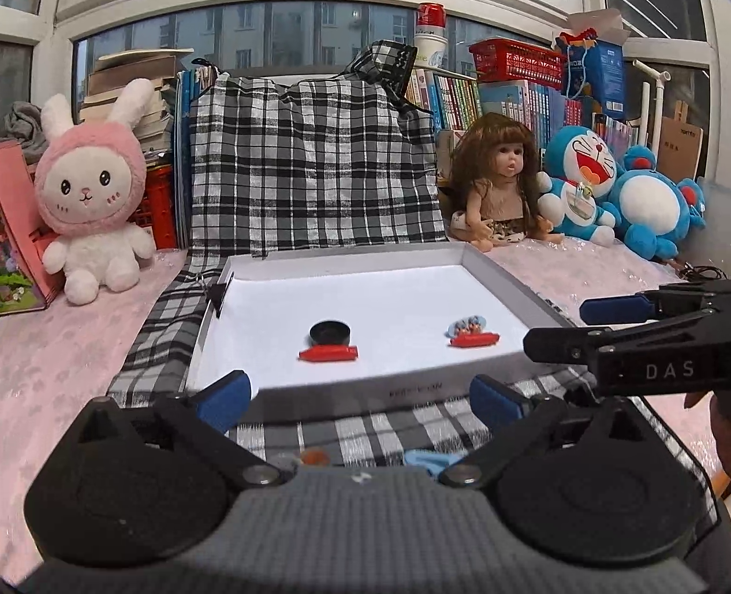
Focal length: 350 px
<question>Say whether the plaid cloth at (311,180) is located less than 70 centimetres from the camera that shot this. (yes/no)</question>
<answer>yes</answer>
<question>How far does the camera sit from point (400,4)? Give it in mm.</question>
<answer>I'd estimate 599 millimetres.</answer>
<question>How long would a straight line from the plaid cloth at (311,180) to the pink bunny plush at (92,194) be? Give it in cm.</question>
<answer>~31.3 centimetres</answer>
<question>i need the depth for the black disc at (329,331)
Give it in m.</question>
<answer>Looks like 0.290 metres.</answer>
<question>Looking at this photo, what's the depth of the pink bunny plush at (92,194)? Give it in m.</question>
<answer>I'd say 0.307 metres.</answer>
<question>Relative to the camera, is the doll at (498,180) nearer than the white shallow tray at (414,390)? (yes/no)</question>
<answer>no</answer>
